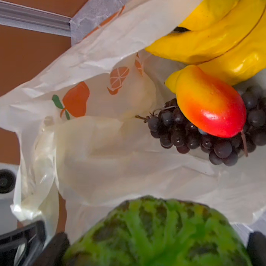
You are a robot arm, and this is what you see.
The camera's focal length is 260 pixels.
Input: Quick question, how long is the red-yellow mango at pixel column 208, row 104, in cm? No need to be exact.
Output: around 8 centimeters
Input: Could you tell me the width of the red-yellow mango at pixel column 208, row 104, in cm? No need to be exact.
Output: around 5 centimeters
